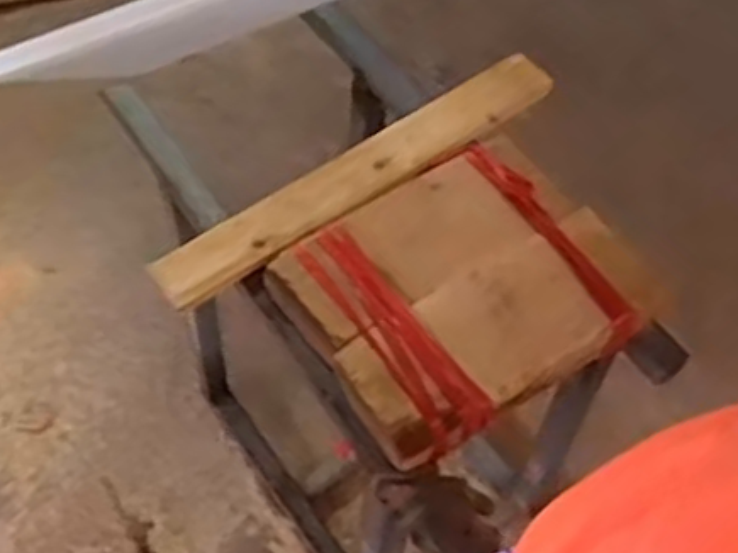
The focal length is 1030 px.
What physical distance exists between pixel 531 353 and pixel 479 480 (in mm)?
594

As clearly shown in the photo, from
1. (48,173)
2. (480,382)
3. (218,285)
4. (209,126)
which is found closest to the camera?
(480,382)

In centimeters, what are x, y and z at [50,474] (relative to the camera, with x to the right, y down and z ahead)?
(-45.5, 28.2, 145.7)

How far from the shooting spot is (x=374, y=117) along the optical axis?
1201 mm

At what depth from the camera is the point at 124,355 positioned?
154.1 cm

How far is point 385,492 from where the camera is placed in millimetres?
902

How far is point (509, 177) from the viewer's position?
0.965 meters

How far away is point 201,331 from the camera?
133.6cm

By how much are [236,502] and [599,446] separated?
0.597m

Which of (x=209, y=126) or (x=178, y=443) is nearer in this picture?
(x=178, y=443)

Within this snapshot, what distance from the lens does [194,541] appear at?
1420 mm

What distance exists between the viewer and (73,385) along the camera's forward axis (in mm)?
1558

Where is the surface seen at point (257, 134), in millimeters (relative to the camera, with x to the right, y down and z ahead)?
(-205, -260, 1885)

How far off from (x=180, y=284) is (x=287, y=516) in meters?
0.538

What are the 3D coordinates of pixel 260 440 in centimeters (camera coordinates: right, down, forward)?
(-15.6, 23.5, 147.5)

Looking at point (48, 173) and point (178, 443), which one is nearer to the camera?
point (178, 443)

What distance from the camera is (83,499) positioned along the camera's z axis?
1222 millimetres

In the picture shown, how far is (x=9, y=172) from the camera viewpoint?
1681 mm

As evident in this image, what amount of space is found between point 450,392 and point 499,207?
0.183 metres

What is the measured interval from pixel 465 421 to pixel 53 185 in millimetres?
1056

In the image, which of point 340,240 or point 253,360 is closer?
point 340,240

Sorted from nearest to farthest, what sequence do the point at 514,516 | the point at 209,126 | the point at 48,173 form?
the point at 514,516 < the point at 48,173 < the point at 209,126

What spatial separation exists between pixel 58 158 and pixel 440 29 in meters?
0.769
